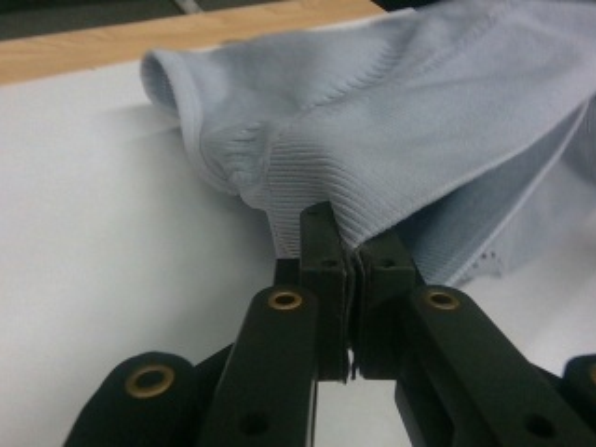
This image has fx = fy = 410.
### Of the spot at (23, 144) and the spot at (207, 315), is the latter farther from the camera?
No.

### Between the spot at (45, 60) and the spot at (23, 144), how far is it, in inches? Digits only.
5.3

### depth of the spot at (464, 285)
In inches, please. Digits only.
10.0

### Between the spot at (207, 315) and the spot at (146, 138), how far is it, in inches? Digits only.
5.6

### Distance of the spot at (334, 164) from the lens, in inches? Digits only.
4.5

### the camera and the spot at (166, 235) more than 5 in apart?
Yes.

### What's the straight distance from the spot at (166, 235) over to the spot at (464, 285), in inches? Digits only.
7.3

